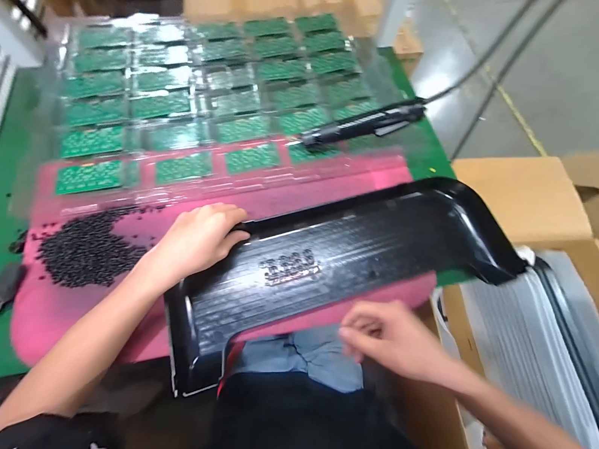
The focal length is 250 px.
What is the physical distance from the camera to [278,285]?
0.371m

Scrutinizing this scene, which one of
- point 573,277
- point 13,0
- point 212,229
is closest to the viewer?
point 212,229

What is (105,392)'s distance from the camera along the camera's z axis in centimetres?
69.7

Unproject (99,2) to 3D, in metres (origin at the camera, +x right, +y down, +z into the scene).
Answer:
(-1.072, -1.191, 1.357)

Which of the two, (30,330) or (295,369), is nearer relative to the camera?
(30,330)

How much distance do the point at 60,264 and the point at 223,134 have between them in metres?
0.317

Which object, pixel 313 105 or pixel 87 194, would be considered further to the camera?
pixel 313 105

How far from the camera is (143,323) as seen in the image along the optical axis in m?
0.349

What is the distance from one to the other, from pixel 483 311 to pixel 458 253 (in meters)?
0.584

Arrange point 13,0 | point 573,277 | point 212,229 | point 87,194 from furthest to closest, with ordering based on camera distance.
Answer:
1. point 573,277
2. point 13,0
3. point 87,194
4. point 212,229

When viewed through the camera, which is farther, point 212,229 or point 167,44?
point 167,44

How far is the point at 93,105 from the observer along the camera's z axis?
44.9 centimetres

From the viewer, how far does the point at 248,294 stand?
0.364 meters

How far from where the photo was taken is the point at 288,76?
52.2 centimetres

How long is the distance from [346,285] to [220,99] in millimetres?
414

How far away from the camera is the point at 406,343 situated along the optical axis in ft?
0.917

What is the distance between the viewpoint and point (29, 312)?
0.342m

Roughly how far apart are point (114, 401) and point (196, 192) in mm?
701

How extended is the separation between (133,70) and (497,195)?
3.976ft

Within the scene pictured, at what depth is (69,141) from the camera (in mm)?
419

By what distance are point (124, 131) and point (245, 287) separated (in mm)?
343

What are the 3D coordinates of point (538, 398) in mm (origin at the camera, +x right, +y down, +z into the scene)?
(635, 463, 672)

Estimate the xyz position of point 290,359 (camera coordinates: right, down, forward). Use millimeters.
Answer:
(-18, 268, 501)
